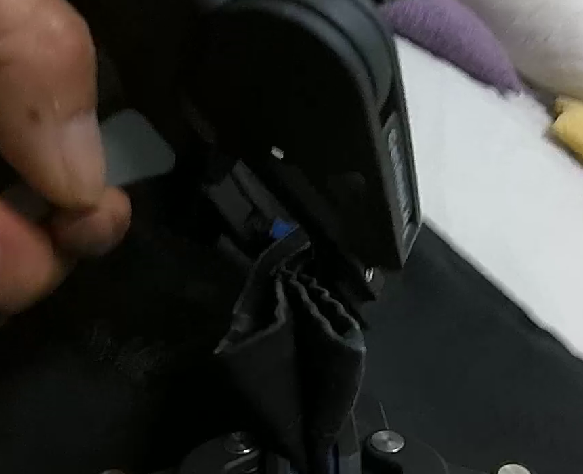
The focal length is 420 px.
Is it the case that the spot at pixel (429, 119) is closer to the camera than the spot at pixel (523, 282)? no
Locate the purple pillow and estimate the distance from the camera (millimetres). (455, 40), 738 millimeters
Roughly how far is the spot at pixel (23, 426) from the white pillow located at (543, 7) in the actual scene? 1323 millimeters
